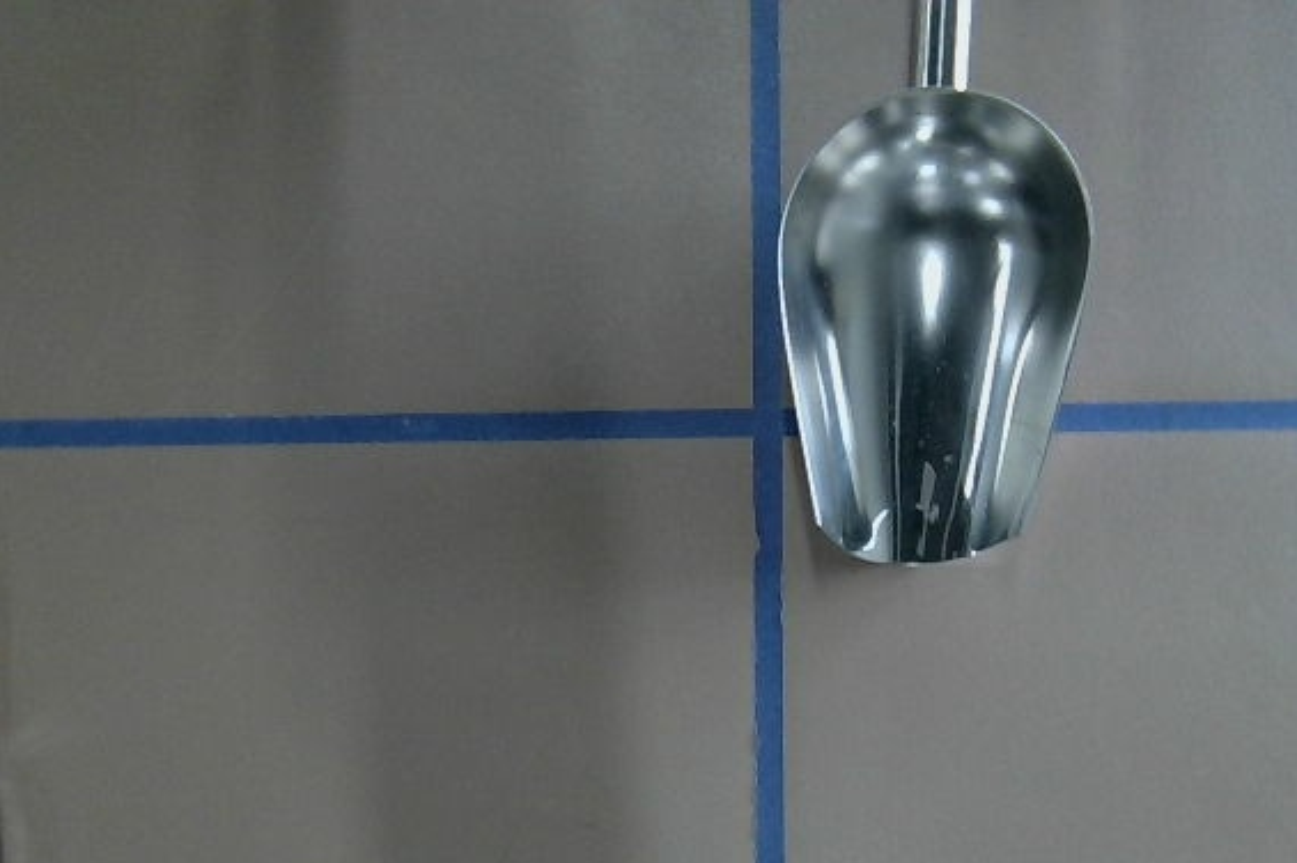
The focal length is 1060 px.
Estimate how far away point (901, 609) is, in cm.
36.8
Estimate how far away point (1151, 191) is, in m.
0.367
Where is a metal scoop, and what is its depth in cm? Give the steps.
Position in the image: (933, 246)
Endpoints: (781, 281), (1084, 281)
Apparent span = 1084 - 781 = 303 px
True span ≈ 9.4 cm
Distance from the camera = focal length * true span / apparent span = 1060 * 9.4 / 303 = 32.9 cm
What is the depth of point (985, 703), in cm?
36.7
